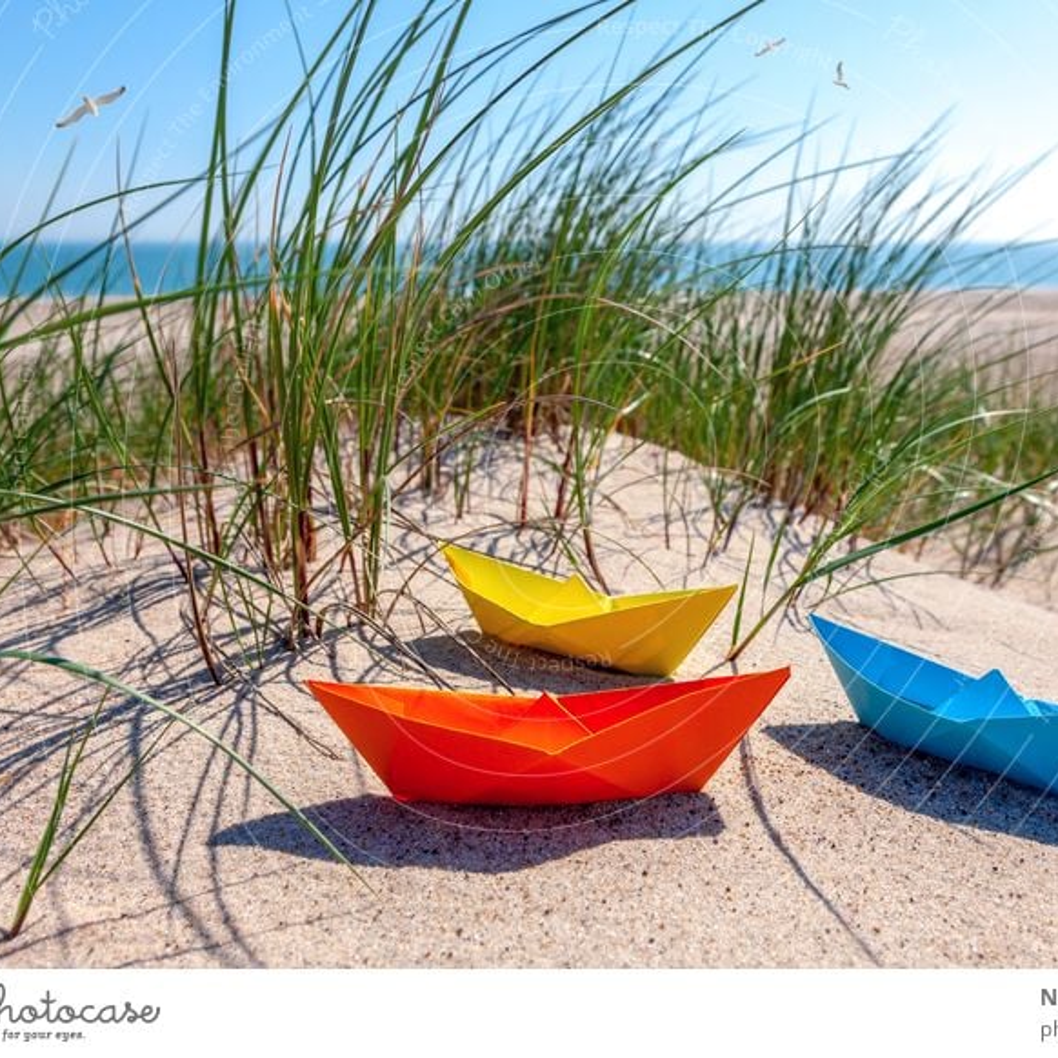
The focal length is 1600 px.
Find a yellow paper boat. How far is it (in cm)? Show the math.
Location: (586, 615)
Edges: (459, 586), (698, 637)
Span in the image = sqrt((698 - 459)^2 + (637 - 586)^2) = 244 px
Physical span: about 12.6 cm
Distance from the camera = focal length * physical span / span in the image = 1600 * 12.6 / 244 = 82.6 cm
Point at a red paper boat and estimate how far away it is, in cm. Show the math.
Location: (548, 738)
Edges: (355, 742), (751, 724)
Span in the image = sqrt((751 - 355)^2 + (742 - 724)^2) = 396 px
Physical span: about 16.8 cm
Distance from the camera = focal length * physical span / span in the image = 1600 * 16.8 / 396 = 67.9 cm
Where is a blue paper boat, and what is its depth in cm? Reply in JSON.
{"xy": [1028, 724], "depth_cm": 71.5}
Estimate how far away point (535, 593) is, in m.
0.855
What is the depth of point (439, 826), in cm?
68.0
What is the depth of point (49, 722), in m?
0.746
